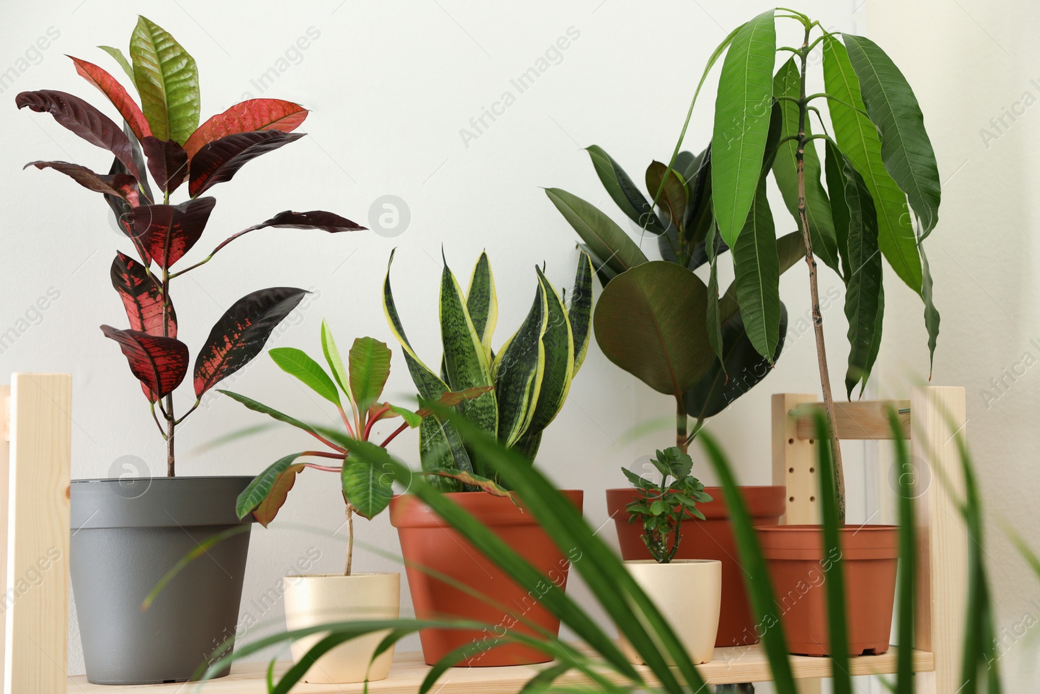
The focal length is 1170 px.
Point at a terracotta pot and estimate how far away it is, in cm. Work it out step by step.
Pixel: (478, 575)
Endpoints: (411, 494), (542, 661)
Size in pixels = √((542 - 411)² + (661 - 494)²) = 212 px
Actual size ≈ 17.6 cm
Depth = focal length × actual size / size in pixels = 1170 × 17.6 / 212 = 97.1 cm
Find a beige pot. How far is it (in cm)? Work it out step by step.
Pixel: (342, 608)
Endpoints: (331, 573), (356, 681)
Size in pixels = √((356 - 331)² + (681 - 573)²) = 111 px
Actual size ≈ 8.6 cm
Depth = focal length × actual size / size in pixels = 1170 × 8.6 / 111 = 90.6 cm
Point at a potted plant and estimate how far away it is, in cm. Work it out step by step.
Pixel: (161, 360)
Endpoints: (156, 678), (171, 38)
Size in pixels = √((171 - 156)² + (678 - 38)²) = 640 px
Actual size ≈ 51.2 cm
Depth = focal length × actual size / size in pixels = 1170 × 51.2 / 640 = 93.6 cm
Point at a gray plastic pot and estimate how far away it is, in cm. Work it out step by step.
Pixel: (138, 564)
Endpoints: (132, 683), (176, 479)
Size in pixels = √((176 - 132)² + (683 - 479)²) = 209 px
Actual size ≈ 16.2 cm
Depth = focal length × actual size / size in pixels = 1170 × 16.2 / 209 = 90.7 cm
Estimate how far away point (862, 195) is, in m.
1.085
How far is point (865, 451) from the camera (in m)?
1.323
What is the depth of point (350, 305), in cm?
116.4
